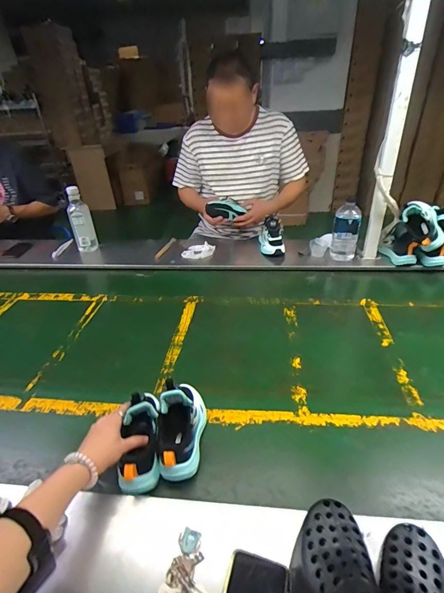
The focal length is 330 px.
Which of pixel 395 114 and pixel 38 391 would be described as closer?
pixel 38 391

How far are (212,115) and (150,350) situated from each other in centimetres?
101.7

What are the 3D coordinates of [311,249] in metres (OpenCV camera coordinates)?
(0.327, -0.169, 1.187)

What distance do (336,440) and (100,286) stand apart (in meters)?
0.970

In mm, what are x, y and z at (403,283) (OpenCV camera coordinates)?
(622, -43, 1120)

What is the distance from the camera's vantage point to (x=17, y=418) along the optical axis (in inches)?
26.38

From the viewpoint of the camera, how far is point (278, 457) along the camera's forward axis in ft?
1.941

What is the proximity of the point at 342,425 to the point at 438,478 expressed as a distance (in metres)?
0.162

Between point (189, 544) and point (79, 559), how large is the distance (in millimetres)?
153

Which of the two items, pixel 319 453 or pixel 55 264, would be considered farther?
pixel 55 264

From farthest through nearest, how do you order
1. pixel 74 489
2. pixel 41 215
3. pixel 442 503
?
pixel 41 215 > pixel 442 503 > pixel 74 489

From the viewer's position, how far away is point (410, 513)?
49.7 centimetres

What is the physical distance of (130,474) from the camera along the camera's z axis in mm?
508

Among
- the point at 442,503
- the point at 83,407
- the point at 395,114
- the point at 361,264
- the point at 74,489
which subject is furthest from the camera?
the point at 361,264

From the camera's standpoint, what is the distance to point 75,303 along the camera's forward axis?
3.307 feet

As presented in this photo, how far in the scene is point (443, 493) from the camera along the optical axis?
51.6cm

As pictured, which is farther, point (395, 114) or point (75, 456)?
point (395, 114)

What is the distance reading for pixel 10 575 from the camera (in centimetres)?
34.1

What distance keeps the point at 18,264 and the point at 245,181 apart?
3.193 feet

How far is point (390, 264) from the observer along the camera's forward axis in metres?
1.118

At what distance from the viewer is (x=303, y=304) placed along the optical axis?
96.8 cm

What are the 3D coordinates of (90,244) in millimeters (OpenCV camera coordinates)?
(-518, -204, 1285)

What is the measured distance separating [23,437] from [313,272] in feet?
3.066
